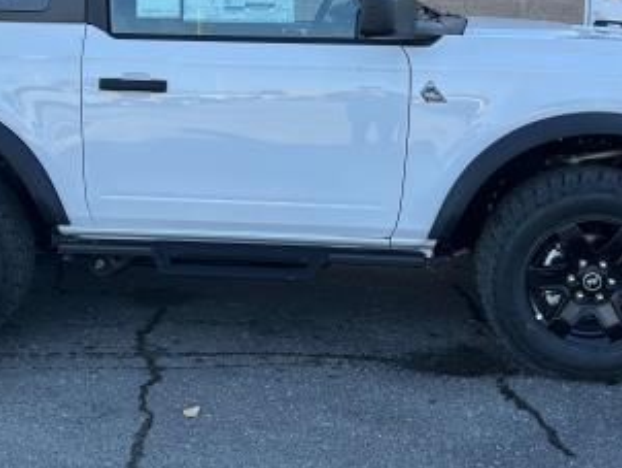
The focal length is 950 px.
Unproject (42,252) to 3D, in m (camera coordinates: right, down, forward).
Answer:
(-1.26, 0.09, 4.40)

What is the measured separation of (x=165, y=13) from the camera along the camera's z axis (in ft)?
12.8

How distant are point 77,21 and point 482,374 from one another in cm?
227

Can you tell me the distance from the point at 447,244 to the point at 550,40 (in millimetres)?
958

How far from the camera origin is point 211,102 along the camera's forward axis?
3.86 metres

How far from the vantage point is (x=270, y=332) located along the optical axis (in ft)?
15.0

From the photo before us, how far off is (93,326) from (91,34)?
147cm

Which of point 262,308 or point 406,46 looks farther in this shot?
point 262,308

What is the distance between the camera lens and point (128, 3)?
3918 millimetres

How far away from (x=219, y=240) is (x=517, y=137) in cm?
131

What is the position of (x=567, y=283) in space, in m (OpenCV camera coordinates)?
(1.05, 0.20, 4.05)

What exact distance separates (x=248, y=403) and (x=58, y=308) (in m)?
1.49

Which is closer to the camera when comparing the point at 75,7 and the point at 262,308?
the point at 75,7

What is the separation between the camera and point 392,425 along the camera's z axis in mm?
3650

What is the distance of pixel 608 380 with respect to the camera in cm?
405

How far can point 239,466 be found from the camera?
3.31 metres

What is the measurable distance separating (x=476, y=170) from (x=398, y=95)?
1.43 ft

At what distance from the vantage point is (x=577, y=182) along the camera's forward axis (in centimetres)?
392

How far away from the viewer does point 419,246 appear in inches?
160

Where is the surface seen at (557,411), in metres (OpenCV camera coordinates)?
(0.94, 0.67, 3.79)

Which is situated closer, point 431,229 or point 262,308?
point 431,229
